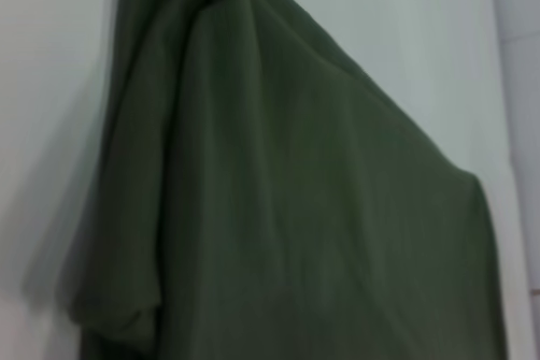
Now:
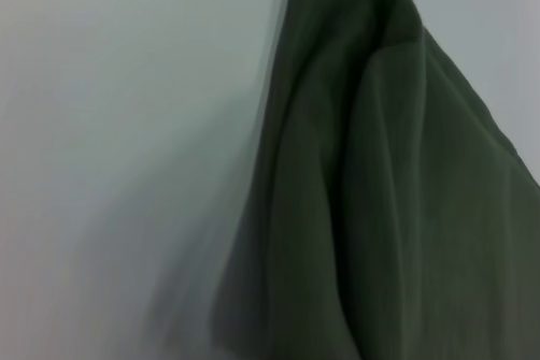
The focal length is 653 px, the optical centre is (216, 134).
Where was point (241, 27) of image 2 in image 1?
out of view
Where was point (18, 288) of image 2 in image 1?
out of view
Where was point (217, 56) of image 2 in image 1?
out of view
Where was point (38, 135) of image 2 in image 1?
out of view
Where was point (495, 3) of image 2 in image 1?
out of view
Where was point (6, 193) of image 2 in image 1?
out of view
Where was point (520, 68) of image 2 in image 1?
out of view
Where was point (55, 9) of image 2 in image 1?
out of view
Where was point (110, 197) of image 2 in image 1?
out of view
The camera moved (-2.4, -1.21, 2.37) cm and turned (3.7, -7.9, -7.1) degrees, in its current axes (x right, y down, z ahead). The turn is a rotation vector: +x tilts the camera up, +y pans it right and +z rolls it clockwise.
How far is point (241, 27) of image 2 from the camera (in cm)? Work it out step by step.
Match in image 1: out of view, so can't triangulate
Estimated depth ~ 22.2 cm
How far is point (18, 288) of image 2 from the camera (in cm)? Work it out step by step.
Match in image 1: out of view, so can't triangulate
Estimated depth ~ 14.6 cm
